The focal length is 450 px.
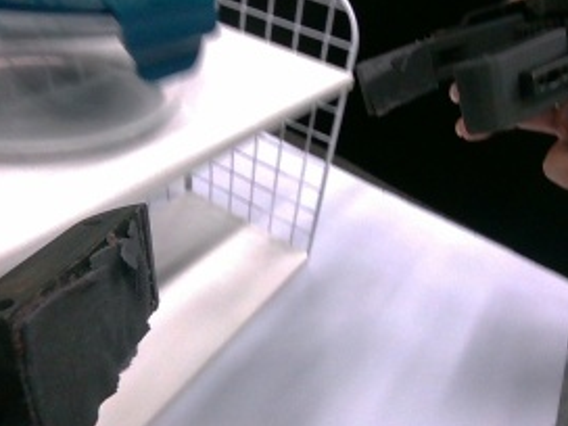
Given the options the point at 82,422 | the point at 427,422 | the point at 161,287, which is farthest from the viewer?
the point at 161,287

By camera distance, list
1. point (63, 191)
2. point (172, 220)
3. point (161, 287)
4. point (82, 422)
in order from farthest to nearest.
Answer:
point (172, 220), point (161, 287), point (63, 191), point (82, 422)

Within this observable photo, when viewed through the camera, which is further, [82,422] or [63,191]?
[63,191]

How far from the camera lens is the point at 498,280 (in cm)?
47.1

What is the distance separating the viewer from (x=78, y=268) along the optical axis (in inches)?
2.86

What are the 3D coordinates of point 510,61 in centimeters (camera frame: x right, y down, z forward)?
(7.2, -4.8, 13.6)

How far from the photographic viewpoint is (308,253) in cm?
44.9

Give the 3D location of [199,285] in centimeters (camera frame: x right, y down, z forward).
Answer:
(-7.2, 6.2, 40.1)

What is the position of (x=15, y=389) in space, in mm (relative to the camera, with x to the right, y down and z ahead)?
(-34, 23, 62)

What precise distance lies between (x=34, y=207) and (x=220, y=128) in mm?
98

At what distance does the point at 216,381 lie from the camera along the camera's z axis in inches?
13.61

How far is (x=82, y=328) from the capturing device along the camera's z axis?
0.073m

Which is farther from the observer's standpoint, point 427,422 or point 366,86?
point 427,422

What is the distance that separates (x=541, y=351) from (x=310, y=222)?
266 mm

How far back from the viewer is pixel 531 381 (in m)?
0.377

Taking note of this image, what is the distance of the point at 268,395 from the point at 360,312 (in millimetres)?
119

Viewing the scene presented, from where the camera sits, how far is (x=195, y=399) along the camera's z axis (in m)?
0.332

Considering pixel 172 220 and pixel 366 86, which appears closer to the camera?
pixel 366 86

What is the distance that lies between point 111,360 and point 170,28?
139 mm

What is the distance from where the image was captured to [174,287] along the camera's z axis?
39.4 centimetres

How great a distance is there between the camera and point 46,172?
0.189 m

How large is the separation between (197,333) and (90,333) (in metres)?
0.298

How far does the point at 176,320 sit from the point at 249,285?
0.231 ft
